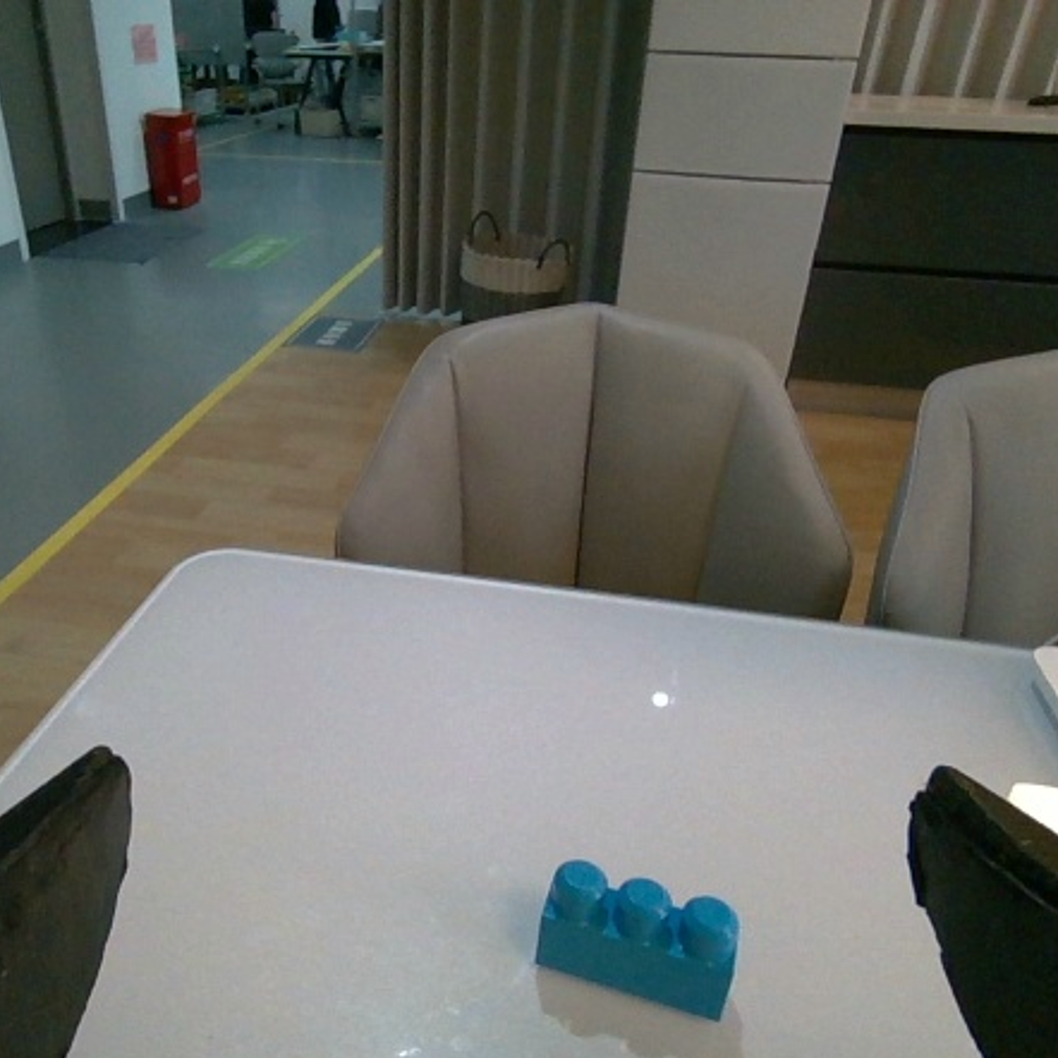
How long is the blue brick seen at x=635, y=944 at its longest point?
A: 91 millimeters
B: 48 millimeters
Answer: A
